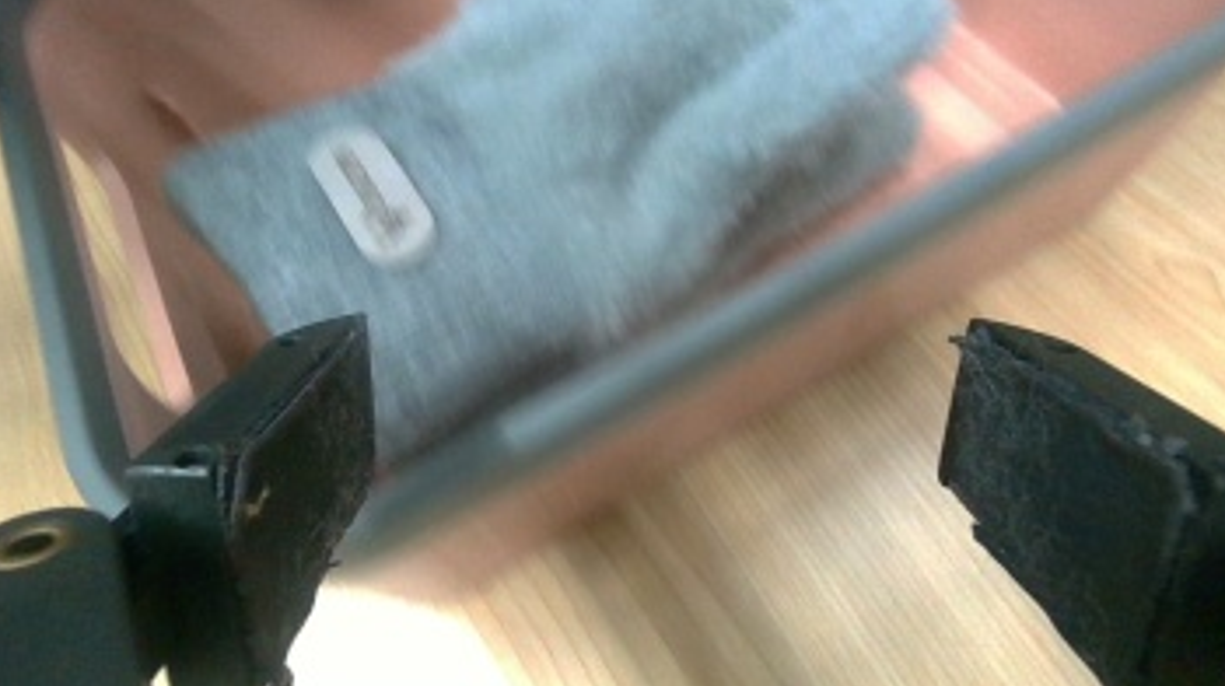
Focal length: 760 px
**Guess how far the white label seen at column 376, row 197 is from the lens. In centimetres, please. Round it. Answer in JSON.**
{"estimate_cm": 16}

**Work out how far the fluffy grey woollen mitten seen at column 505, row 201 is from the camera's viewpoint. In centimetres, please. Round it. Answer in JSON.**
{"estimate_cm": 16}

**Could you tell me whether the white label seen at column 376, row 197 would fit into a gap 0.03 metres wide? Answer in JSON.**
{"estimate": true}

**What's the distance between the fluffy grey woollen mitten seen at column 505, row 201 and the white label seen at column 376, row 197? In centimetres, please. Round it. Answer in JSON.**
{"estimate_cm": 3}

